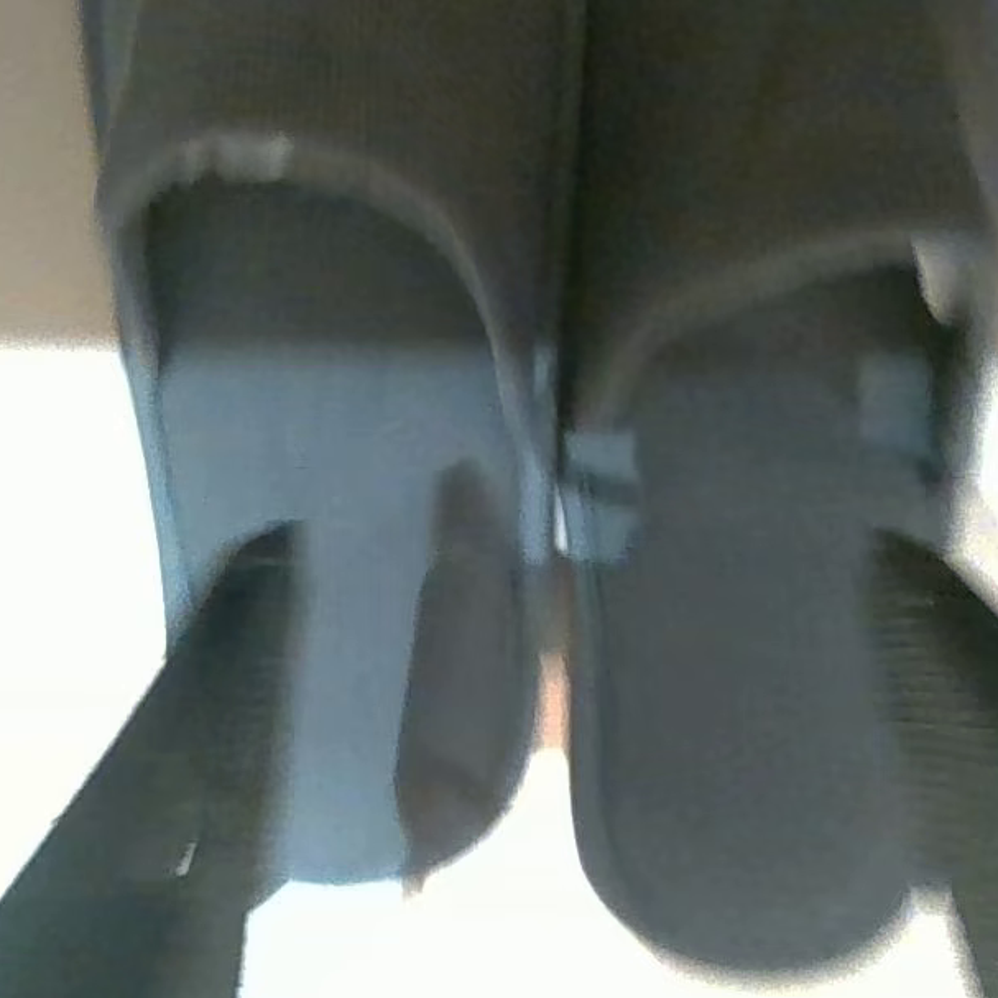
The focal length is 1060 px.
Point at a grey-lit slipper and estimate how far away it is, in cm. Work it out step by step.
Pixel: (332, 336)
Endpoints: (143, 439), (553, 439)
Span in pixels = 553 - 143 = 410 px
True span ≈ 8.8 cm
Distance from the camera = focal length * true span / span in pixels = 1060 * 8.8 / 410 = 22.8 cm
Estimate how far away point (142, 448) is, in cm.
22.8
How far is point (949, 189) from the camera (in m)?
0.178
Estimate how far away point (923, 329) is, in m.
0.227
